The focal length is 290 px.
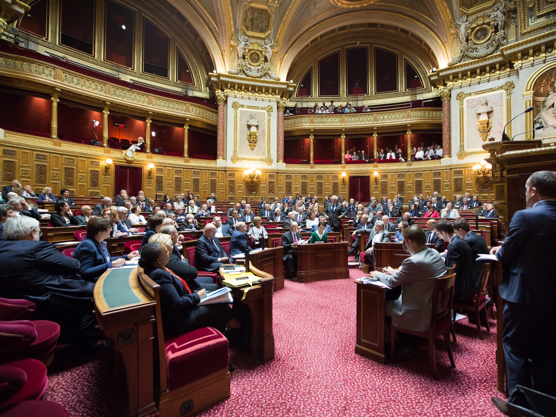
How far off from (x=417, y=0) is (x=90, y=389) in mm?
19386

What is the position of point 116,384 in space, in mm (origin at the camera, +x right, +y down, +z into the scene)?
(-1378, 1500, 2515)

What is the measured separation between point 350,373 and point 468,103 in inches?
589

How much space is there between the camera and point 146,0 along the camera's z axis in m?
15.4

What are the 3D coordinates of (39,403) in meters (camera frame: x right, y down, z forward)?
(-1.16, 0.95, 1.45)

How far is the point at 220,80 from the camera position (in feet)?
49.8

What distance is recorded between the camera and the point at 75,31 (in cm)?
1386

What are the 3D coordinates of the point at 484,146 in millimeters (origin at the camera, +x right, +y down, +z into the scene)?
(4500, -1340, 6115)

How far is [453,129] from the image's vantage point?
540 inches

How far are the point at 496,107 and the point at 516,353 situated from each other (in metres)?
14.5

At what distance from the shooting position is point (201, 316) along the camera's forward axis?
249 cm

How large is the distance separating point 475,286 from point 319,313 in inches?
80.6

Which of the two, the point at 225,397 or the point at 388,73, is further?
the point at 388,73

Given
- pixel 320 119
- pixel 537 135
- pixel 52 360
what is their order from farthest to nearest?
1. pixel 320 119
2. pixel 537 135
3. pixel 52 360

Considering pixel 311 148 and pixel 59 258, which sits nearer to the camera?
pixel 59 258

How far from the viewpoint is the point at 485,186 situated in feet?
41.8

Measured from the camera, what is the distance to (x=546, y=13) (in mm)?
11020

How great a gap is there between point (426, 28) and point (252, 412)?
18757 mm

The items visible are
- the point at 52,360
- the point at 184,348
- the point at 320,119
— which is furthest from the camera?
the point at 320,119

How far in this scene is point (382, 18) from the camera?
628 inches

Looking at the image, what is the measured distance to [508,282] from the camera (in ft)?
6.48

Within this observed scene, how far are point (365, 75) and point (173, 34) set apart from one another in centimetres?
1156

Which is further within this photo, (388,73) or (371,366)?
(388,73)
